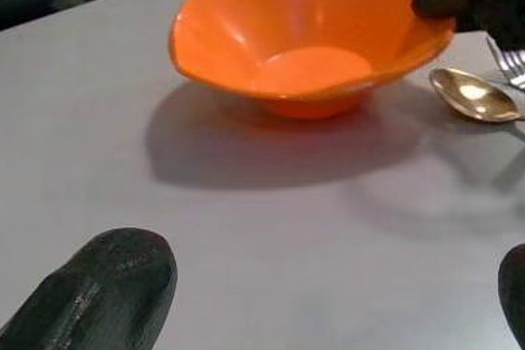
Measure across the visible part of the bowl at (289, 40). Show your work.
True span ≈ 18.1 cm
Edge pixels: (170, 51), (454, 25)
Apparent span = √((454 − 170)² + (51 − 25)²) = 285 px
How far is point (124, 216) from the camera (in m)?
0.311
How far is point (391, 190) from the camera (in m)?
0.303
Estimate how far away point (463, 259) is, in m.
0.256
